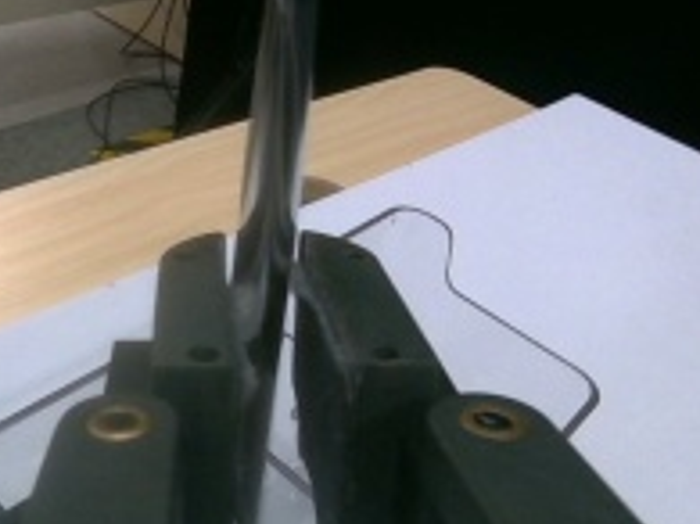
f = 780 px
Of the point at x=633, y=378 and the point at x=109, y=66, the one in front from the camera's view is the point at x=633, y=378.
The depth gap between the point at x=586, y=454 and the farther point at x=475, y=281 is 6.6 centimeters.
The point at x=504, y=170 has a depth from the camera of 45.7 centimeters.
